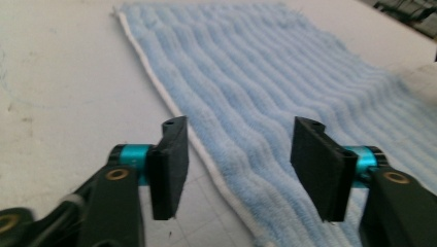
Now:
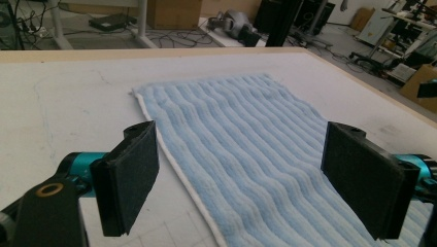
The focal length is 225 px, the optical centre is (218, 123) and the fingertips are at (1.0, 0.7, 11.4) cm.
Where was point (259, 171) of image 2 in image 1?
[271, 103]
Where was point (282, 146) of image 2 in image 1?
[301, 79]
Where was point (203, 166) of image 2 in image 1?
[200, 94]
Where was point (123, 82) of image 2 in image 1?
[103, 2]
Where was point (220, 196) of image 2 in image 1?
[219, 129]
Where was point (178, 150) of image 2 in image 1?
[168, 76]
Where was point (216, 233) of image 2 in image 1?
[214, 171]
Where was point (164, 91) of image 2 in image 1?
[154, 12]
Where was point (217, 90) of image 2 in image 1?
[222, 15]
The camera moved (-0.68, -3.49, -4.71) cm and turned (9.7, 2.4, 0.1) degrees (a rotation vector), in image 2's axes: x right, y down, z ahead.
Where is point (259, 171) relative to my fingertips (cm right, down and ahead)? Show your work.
Same point in image 1: (271, 103)
Lens distortion: small
Without the rotation = (271, 103) rotated by (-9.7, -2.4, -0.1) degrees = (261, 141)
Parallax in y = 141 - 171 = -30 px
Pixels from centre = 141 - 123 = 18 px
Depth = (focal length × move down - pixels from centre × move ahead) / parallax = (225 × (-3.49) - 18 × (-4.71)) / (-30) = (-785.25 - (-84.78)) / (-30) = -700.47 / (-30) = 23.3 cm
Right of the camera = (x - centre x) × depth / focal length = (259 - 218) × 23.3 / 225 = 4.2 cm
Down from the camera = (y - centre y) × depth / focal length = (171 - 123) × 23.3 / 225 = 5.0 cm
Offset = (right, down, depth) - fingertips = (4.2, 5.0, 23.3) - (1.0, 0.7, 11.4) = (3.2, 4.3, 11.9) cm
Is that point where the fingertips would close? no
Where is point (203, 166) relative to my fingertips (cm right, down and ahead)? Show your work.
Same point in image 1: (200, 94)
Lens distortion: small
Without the rotation = (200, 94) rotated by (-9.7, -2.4, -0.1) degrees = (191, 132)
Parallax in y = 132 - 166 = -34 px
Pixels from centre = 132 - 123 = 9 px
Depth = (focal length × move down - pixels from centre × move ahead) / parallax = (225 × (-3.49) - 9 × (-4.71)) / (-34) = (-785.25 - (-42.39)) / (-34) = -742.86 / (-34) = 21.8 cm
Right of the camera = (x - centre x) × depth / focal length = (203 - 218) × 21.8 / 225 = -1.5 cm
Down from the camera = (y - centre y) × depth / focal length = (166 - 123) × 21.8 / 225 = 4.2 cm
Offset = (right, down, depth) - fingertips = (-1.5, 4.2, 21.8) - (1.0, 0.7, 11.4) = (-2.5, 3.5, 10.4) cm
Is that point where the fingertips would close? no
